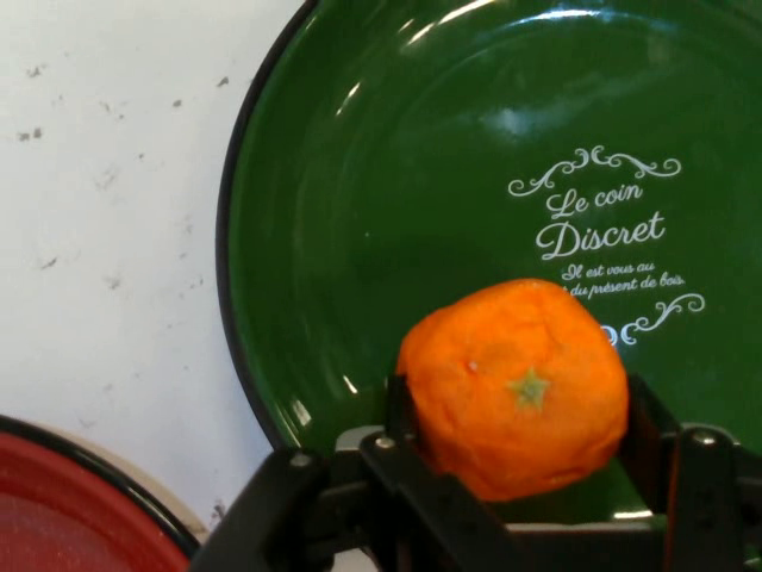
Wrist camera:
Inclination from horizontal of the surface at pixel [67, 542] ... 16°
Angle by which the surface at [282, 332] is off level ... 54°
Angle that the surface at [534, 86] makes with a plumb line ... 87°
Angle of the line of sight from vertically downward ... 13°
